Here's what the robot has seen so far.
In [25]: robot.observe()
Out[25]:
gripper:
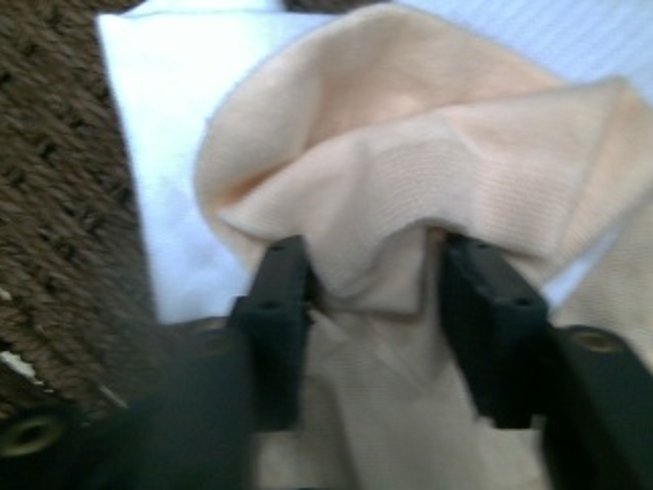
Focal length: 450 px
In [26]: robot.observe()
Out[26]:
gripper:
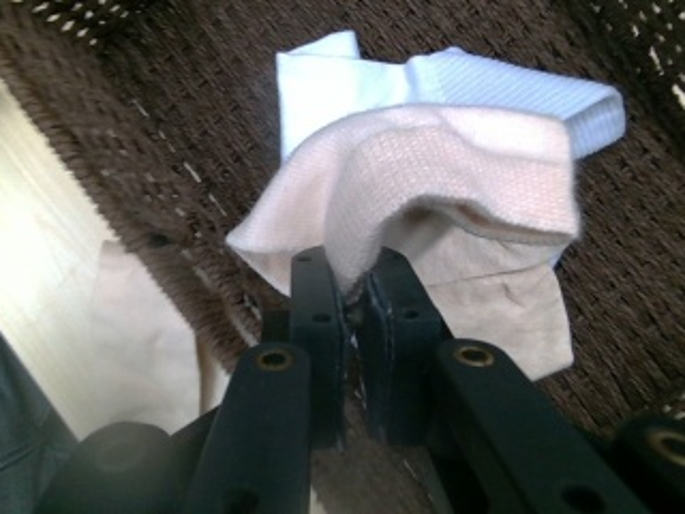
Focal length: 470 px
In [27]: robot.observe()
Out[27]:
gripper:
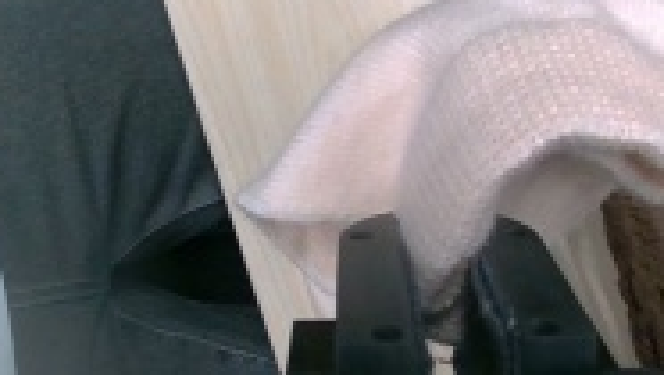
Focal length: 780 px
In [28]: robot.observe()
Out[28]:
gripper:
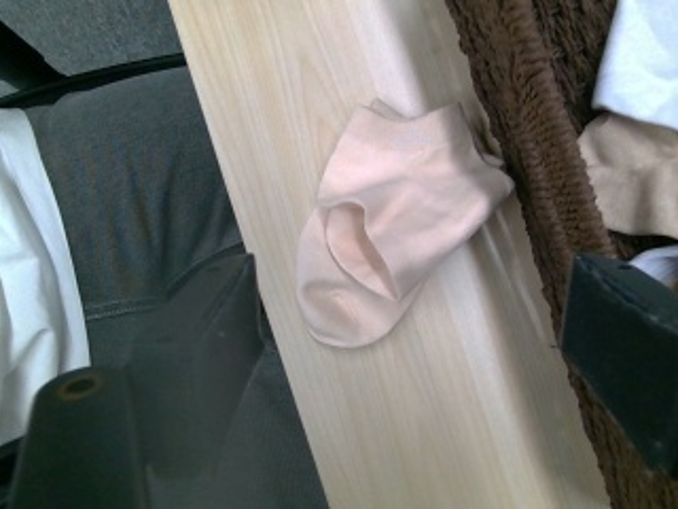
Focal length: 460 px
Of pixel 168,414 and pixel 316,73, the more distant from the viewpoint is pixel 316,73.
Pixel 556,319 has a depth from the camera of twenty-five centimetres.
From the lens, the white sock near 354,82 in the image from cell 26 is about twenty-seven centimetres away.
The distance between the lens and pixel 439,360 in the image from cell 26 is seven centimetres.
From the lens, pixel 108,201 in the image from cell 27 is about forty-eight centimetres away.
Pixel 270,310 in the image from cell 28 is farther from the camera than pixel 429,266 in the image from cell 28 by six centimetres.
